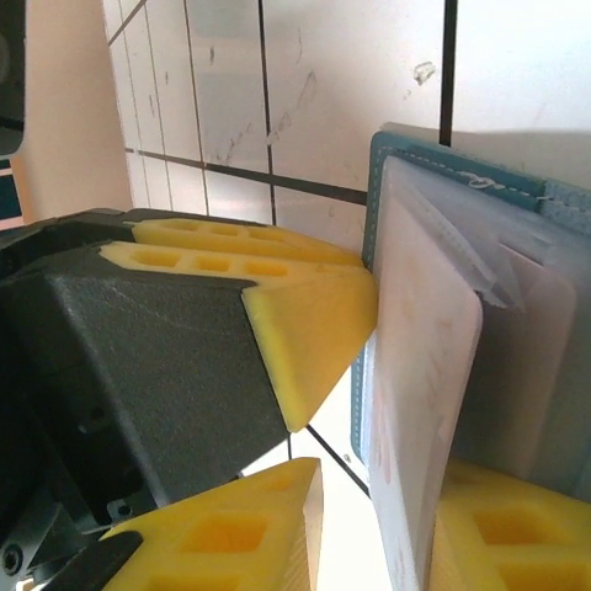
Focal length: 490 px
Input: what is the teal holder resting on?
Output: a white tiled surface
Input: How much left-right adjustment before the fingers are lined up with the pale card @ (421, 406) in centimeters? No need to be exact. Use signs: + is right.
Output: 1
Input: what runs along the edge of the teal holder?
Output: a line of pale stitching
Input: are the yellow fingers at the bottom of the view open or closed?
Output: they're open, with a gap between them.
